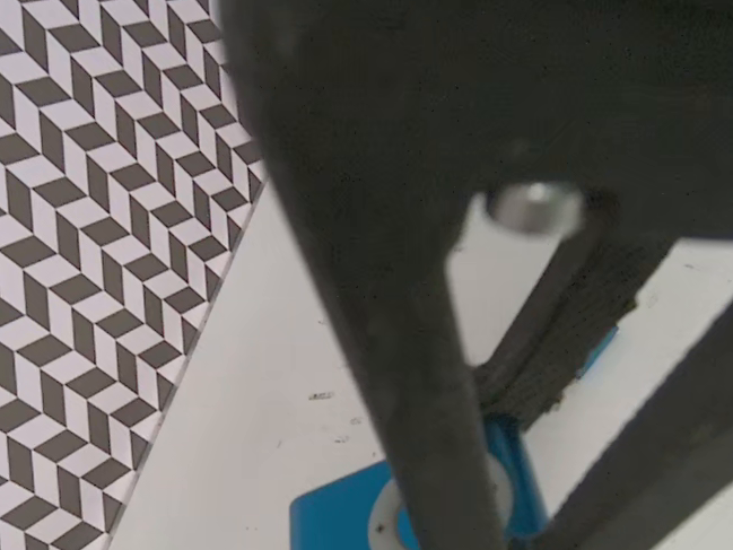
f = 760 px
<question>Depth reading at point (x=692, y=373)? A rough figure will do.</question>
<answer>80mm</answer>
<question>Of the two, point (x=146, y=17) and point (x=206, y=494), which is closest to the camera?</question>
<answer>point (x=206, y=494)</answer>
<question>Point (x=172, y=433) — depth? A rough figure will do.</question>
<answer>521mm</answer>
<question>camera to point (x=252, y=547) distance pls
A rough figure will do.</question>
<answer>408mm</answer>
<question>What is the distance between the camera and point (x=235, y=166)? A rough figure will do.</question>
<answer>672mm</answer>
